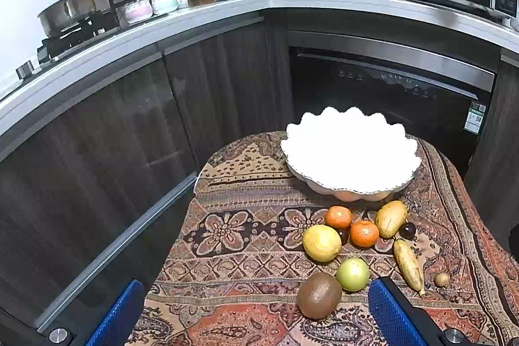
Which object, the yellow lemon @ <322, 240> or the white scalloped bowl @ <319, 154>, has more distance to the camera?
white scalloped bowl
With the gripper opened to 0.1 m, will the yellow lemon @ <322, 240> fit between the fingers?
Yes
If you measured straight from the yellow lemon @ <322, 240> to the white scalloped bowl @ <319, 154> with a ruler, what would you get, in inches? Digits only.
10.1
